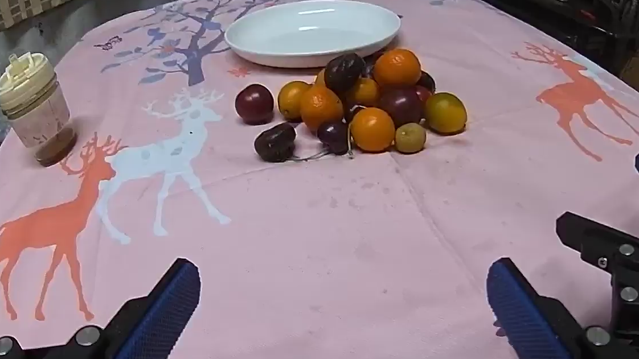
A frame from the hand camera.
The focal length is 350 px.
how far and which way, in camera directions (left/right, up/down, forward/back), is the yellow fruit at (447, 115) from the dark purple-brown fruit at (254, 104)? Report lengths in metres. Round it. right 0.18 meters, down 0.01 meters and back 0.02 meters
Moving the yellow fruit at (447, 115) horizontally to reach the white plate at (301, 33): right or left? left
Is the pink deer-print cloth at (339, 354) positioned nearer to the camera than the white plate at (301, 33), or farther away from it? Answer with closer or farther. closer
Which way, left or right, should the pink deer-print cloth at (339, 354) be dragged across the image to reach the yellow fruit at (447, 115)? right
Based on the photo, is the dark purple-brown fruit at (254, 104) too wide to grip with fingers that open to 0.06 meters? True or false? false
